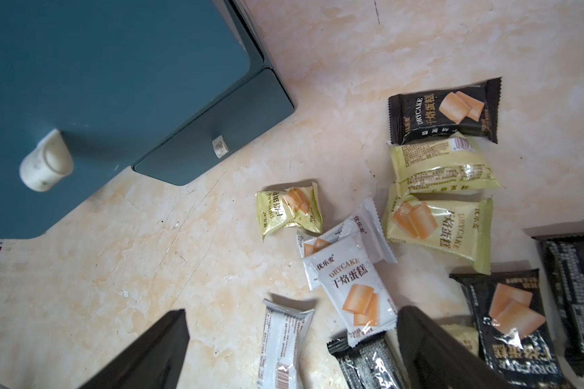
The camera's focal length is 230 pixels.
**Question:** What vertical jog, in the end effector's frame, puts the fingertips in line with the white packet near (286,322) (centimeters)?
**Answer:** Move the gripper 11cm down.

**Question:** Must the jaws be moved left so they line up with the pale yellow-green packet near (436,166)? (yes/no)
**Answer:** no

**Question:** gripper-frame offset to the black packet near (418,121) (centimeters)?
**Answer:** Go 12cm right, 5cm up and 16cm forward.

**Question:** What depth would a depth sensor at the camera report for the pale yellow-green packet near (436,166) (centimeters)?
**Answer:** I'd say 19cm.

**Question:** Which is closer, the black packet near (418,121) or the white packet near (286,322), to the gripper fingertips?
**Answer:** The white packet is closer.

